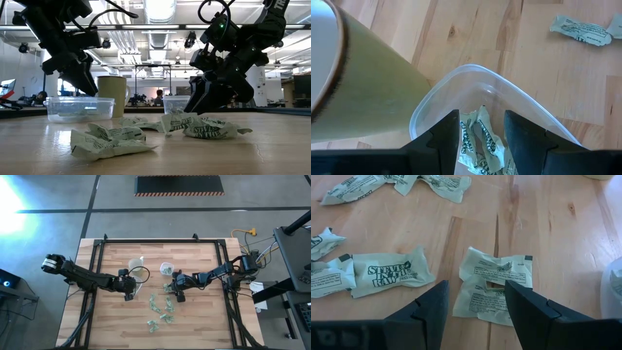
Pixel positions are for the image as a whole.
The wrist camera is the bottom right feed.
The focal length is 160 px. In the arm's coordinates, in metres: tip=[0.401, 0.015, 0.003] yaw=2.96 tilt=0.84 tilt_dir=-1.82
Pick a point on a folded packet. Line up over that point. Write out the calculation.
Folded packet: at (493, 303)
Where the gripper would land: (480, 288)
Gap right in the image ≈ 0.010 m
Gap up in the image ≈ -0.009 m
Image right, in the arm's axes = (cos(yaw), sin(yaw)) = (cos(2.96), sin(2.96)) = (-0.984, 0.181)
Image up, in the arm's axes = (-sin(yaw), cos(yaw)) = (-0.181, -0.984)
Move = gap right × image right + gap up × image up = 0.010 × (-0.984, 0.181) + (-0.009) × (-0.181, -0.984) = (-0.008, 0.011) m
Target = tip + move = (0.401, 0.015) + (-0.008, 0.011) = (0.393, 0.026) m
Distance to move = √((-0.008)² + 0.011²) = 0.014 m
Already lined up (within 0.02 m)? 0.014 < 0.02, so yes
